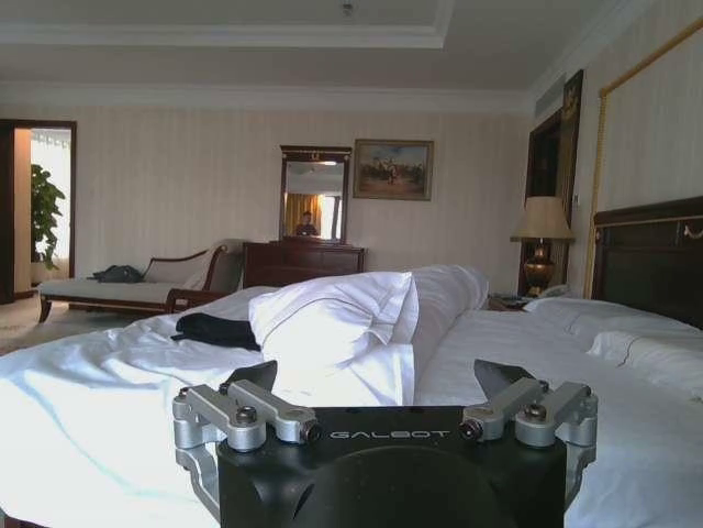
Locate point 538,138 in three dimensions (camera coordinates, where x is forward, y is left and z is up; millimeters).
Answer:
(3897, -1672, 1171)

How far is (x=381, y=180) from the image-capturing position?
4.297m

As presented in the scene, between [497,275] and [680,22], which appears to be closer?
[680,22]

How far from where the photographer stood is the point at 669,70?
2037 millimetres

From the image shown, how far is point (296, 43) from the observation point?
3357 millimetres

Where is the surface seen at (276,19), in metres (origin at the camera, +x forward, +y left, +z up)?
(3.208, 0.575, 1.847)

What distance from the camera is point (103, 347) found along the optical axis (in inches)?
43.34

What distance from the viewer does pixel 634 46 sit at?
236.1cm

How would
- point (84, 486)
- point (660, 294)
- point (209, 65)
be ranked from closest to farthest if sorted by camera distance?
point (84, 486)
point (660, 294)
point (209, 65)

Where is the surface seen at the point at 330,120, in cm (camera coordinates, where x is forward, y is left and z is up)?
(431.9, 23.4, 146.9)

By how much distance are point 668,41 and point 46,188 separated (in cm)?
574.9

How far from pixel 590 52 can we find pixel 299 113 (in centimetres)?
258.1

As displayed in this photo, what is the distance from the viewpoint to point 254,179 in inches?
174.03

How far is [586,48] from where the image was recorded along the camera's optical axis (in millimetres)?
2974

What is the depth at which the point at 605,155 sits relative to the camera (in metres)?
2.602

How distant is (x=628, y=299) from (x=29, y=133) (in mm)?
5898

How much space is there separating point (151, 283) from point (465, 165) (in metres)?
3.271

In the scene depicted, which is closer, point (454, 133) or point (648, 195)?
point (648, 195)

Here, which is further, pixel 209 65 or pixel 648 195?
pixel 209 65

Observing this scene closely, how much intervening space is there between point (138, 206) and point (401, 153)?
2787 millimetres

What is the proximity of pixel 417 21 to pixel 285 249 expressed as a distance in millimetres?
2131

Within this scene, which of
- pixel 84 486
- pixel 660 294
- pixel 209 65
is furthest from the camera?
pixel 209 65

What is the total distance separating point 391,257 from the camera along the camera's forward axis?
14.221 feet
